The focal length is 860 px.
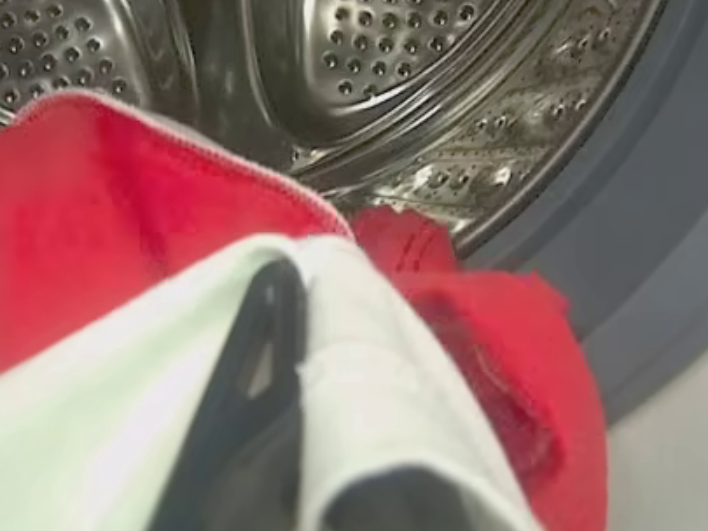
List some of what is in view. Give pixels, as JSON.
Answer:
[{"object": "red clothes", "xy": [63, 217]}]

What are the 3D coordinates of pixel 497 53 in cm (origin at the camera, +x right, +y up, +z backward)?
(8.3, 12.2, -49.2)

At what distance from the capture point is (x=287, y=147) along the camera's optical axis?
52.3 centimetres

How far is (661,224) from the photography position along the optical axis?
190mm

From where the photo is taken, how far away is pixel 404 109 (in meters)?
0.52

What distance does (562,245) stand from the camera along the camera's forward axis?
21.9 centimetres

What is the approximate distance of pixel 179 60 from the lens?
49.8 centimetres

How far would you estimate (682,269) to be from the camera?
0.610ft

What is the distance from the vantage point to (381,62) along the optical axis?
0.51m

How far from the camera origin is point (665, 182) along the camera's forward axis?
0.19 metres
